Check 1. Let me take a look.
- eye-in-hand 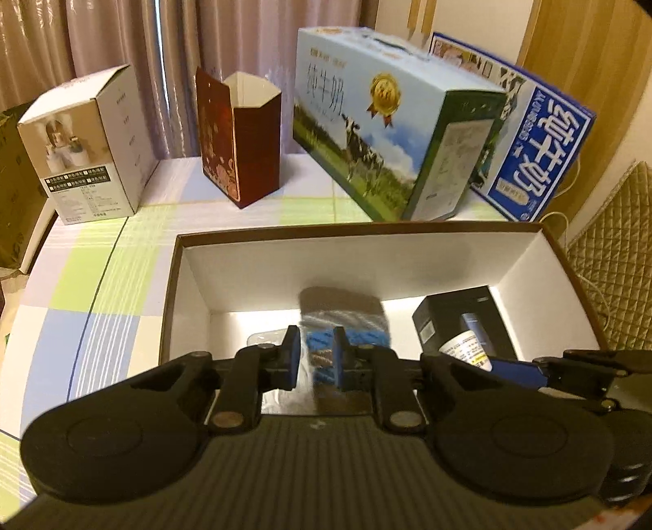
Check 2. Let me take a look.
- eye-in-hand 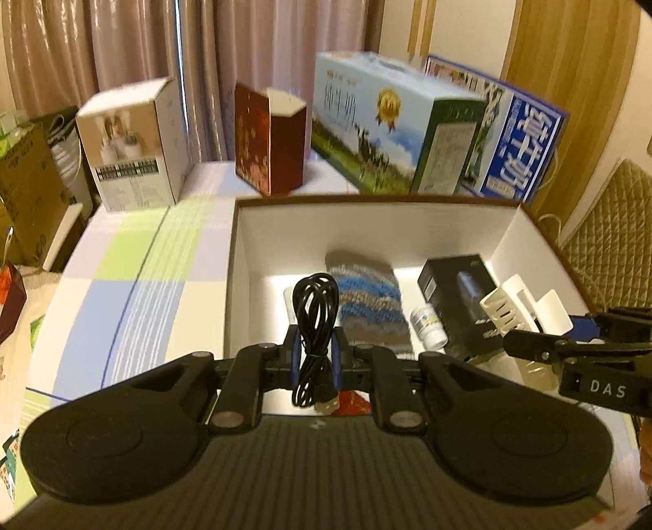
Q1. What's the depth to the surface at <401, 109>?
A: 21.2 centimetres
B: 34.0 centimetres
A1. B: 34.0 centimetres

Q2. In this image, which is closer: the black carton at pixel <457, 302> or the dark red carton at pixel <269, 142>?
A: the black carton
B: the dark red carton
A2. A: the black carton

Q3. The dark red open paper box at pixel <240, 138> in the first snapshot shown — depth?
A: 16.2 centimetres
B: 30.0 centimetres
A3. B: 30.0 centimetres

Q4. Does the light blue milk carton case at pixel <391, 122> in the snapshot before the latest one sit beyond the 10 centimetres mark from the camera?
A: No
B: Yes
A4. B: Yes

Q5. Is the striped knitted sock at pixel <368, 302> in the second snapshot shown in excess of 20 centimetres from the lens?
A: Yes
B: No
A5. A: Yes

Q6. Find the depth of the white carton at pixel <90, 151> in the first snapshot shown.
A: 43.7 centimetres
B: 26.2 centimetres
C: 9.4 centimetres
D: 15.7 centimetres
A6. B: 26.2 centimetres

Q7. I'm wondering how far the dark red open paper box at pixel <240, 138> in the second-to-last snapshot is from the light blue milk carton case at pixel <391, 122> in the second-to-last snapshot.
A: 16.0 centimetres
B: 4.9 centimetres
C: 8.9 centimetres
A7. A: 16.0 centimetres

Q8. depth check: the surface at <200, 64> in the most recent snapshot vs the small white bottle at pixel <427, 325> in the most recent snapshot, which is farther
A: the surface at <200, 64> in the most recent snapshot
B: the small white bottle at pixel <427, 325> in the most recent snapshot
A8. A: the surface at <200, 64> in the most recent snapshot

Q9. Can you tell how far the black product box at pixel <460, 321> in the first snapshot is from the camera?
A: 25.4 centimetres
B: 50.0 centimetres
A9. A: 25.4 centimetres

